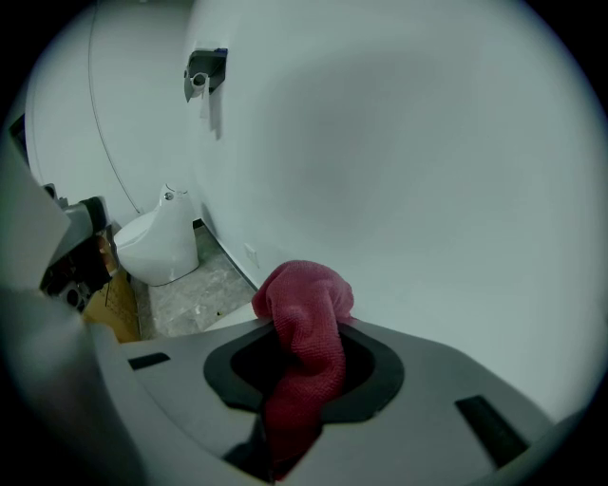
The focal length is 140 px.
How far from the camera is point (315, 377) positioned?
6.4 centimetres

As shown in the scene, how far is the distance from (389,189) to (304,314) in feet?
0.545

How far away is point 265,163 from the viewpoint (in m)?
0.288

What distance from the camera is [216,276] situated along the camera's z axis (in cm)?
92.1

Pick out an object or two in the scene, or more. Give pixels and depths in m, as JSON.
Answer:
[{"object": "cloth", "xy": [304, 323], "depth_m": 0.077}]

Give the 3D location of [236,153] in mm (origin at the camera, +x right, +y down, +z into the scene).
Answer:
(-206, -272, 356)

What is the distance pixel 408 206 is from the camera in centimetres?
14.5

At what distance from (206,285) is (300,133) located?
1.052 metres

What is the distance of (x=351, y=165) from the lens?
172 millimetres

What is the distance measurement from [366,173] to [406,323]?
0.253 metres

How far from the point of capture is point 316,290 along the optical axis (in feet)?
0.303

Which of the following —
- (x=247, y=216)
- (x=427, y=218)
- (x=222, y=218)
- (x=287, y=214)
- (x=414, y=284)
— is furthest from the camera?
(x=222, y=218)

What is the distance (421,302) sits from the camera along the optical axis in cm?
17.3

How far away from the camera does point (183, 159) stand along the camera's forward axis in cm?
97.8

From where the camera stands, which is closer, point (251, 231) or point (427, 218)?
point (427, 218)

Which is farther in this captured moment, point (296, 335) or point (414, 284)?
point (414, 284)

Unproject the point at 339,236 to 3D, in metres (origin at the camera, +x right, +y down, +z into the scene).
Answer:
(0.056, -0.014, 0.236)

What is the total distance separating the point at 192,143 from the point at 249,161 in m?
0.823
